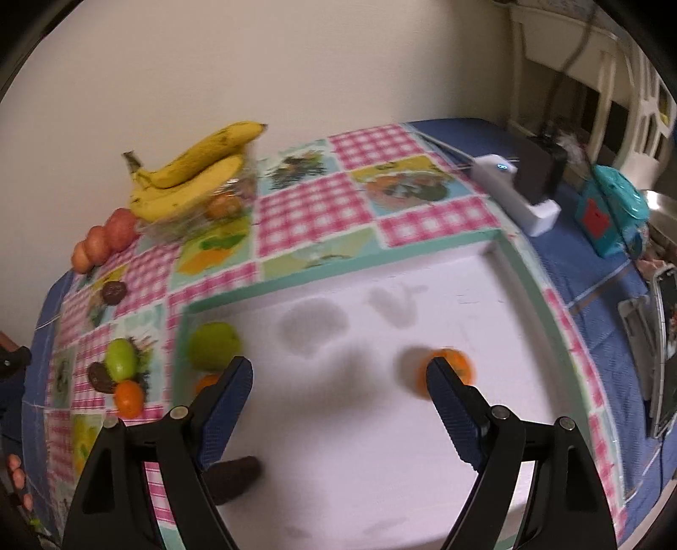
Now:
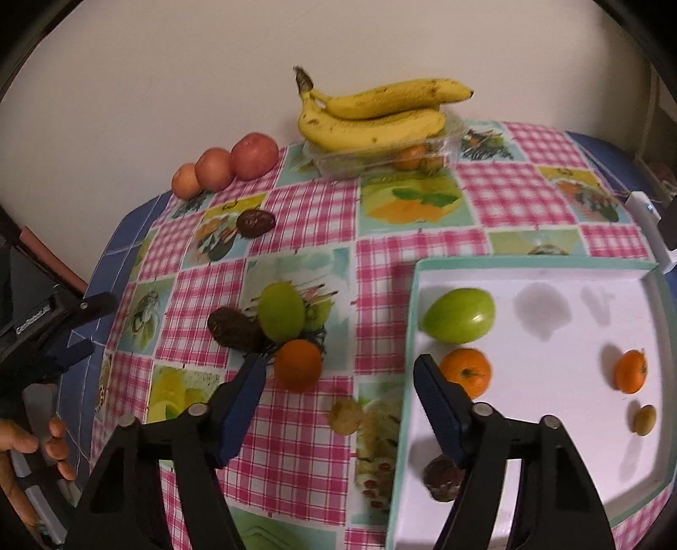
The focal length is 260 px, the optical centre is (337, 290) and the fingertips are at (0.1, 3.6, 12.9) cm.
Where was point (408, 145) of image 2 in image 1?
[209, 197]
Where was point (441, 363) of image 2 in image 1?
[194, 389]
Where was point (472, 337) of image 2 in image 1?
[216, 366]
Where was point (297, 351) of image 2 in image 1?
[123, 390]
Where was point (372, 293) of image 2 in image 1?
[174, 338]
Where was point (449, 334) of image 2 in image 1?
[200, 365]
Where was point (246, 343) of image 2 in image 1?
[109, 388]
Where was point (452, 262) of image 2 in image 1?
[212, 302]
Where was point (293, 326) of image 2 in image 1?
[128, 372]
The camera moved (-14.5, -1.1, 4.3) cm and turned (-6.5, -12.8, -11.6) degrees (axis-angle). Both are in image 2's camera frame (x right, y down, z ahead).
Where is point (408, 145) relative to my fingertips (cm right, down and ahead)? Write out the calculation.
Same point in image 1: (209, 197)
Lens distortion: too large to triangulate
Estimated depth: about 22.8 cm
Right of the camera: about 7.3 cm
Down from the camera: about -14.8 cm
Offset = (right, down, depth) - fingertips = (7.3, -14.8, 22.8) - (0.1, 3.6, 12.9) = (7.2, -18.4, 9.9) cm
Is that point where the fingertips would close? no
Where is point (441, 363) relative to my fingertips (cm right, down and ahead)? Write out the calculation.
Same point in image 1: (194, 389)
Lens distortion: too large to triangulate
Estimated depth: about 15.3 cm
Right of the camera: about 6.7 cm
Down from the camera: about 4.7 cm
Offset = (right, down, depth) - fingertips = (6.7, 4.7, 15.3) - (0.1, 3.6, 12.9) = (6.6, 1.1, 2.4) cm
Is that point where the fingertips would close? no
